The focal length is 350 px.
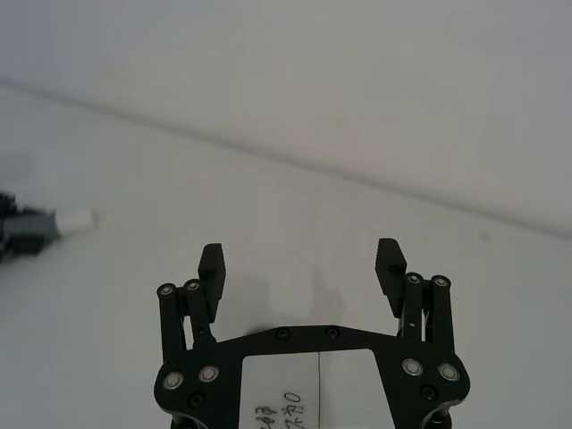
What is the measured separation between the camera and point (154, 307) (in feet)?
1.06

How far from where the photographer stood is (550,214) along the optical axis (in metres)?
0.42

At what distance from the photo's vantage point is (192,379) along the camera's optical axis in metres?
0.10

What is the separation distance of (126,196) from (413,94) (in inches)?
14.02

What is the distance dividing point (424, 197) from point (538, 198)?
0.13 m

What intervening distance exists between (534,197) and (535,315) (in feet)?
0.59

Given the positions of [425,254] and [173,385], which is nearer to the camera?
[173,385]

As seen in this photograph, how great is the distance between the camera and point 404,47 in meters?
0.36

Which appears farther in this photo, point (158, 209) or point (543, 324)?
point (158, 209)

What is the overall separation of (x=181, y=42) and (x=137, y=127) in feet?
0.50

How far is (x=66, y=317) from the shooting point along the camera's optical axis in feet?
1.02

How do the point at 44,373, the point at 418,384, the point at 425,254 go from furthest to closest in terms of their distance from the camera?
the point at 425,254
the point at 44,373
the point at 418,384

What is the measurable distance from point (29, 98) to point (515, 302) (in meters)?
0.71

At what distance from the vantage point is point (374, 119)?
0.42 m

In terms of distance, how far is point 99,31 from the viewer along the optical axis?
0.47 metres

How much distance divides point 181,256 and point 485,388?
288 millimetres

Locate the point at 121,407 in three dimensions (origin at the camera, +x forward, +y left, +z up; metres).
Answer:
(0.252, 0.116, -0.140)

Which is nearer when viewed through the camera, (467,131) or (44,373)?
(44,373)

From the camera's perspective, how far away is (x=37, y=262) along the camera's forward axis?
356 mm

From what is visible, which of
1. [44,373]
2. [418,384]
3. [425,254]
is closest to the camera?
[418,384]

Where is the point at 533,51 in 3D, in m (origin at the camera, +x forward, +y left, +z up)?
(0.330, -0.236, 0.155)

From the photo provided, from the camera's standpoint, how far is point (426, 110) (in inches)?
15.66

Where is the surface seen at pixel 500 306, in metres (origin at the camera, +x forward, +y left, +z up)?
(0.308, -0.192, -0.081)
